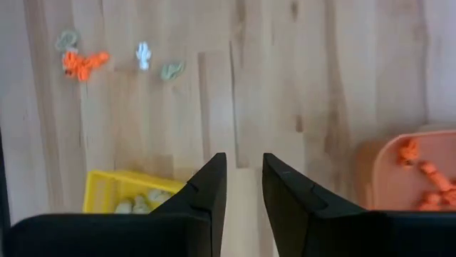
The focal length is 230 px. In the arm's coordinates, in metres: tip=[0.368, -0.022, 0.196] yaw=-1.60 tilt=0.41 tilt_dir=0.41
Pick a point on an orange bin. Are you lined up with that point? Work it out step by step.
Orange bin: pixel (412, 171)
Going straight down, the gripper lands at: (261, 143)
Error right in the image ≈ 0.177 m
Error up in the image ≈ -0.033 m
Image right, in the arm's axes = (cos(yaw), sin(yaw)) = (cos(-1.60), sin(-1.60)) = (-0.029, -1.000)
Image up, in the arm's axes = (-sin(yaw), cos(yaw)) = (1.000, -0.029)
Move = error right × image right + error up × image up = 0.177 × (-0.029, -1.000) + (-0.033) × (1.000, -0.029) = (-0.038, -0.176) m
New position = tip + move = (0.368, -0.022) + (-0.038, -0.176) = (0.330, -0.198) m
Distance to move = √((-0.038)² + (-0.176)²) = 0.180 m
Lined up (within 0.02 m)? 0.180 ≥ 0.02, so no
